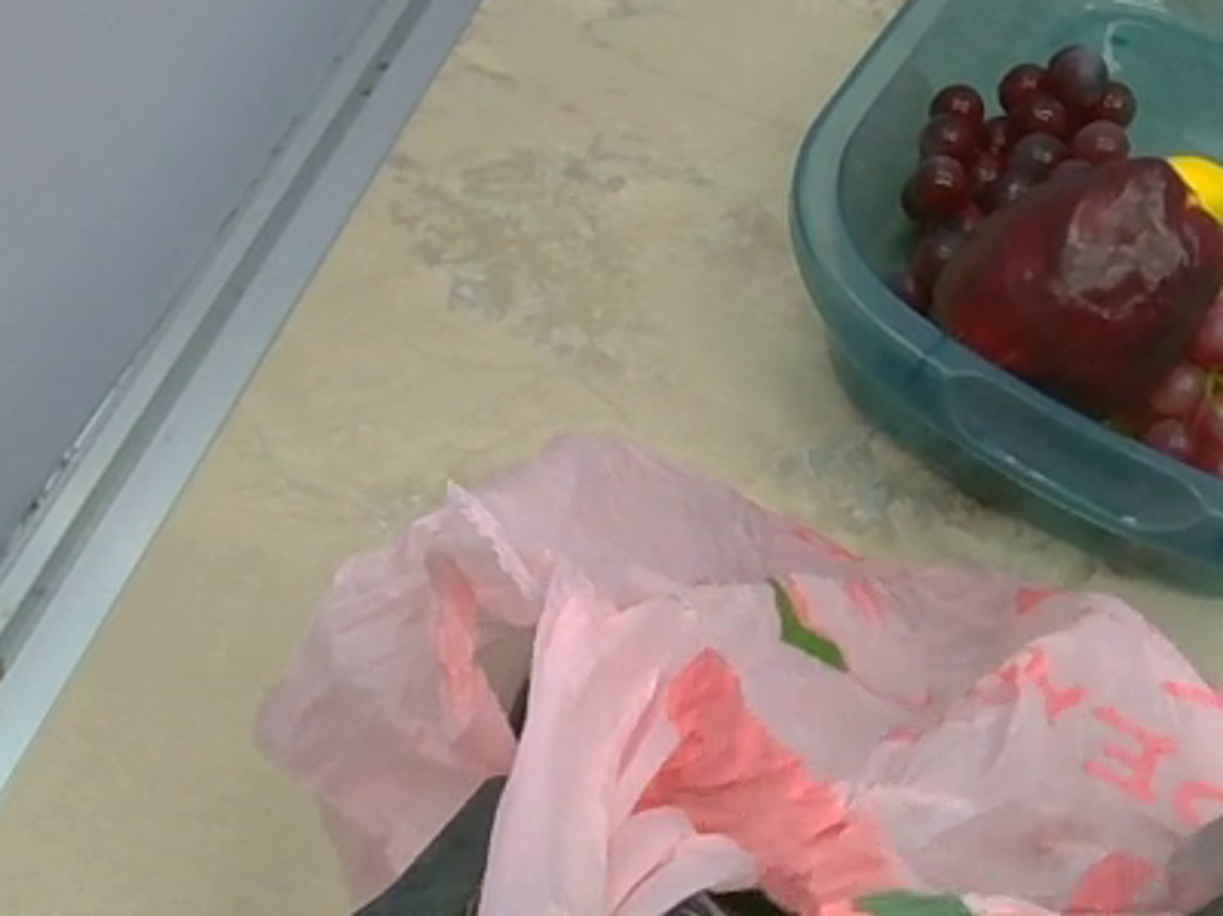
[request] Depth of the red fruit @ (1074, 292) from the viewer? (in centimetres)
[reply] Roughly 38.3 centimetres
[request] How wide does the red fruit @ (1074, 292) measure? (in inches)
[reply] Roughly 2.7 inches
